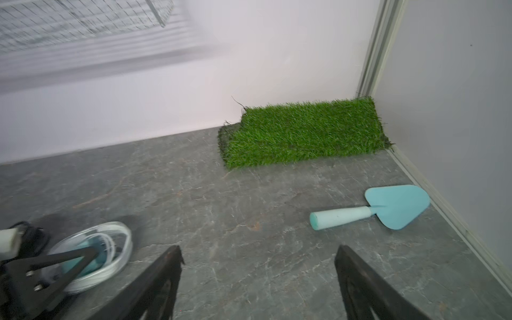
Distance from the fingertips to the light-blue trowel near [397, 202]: 12.6 inches.
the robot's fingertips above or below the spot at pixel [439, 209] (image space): Below.
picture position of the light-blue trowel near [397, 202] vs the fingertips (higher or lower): Higher.
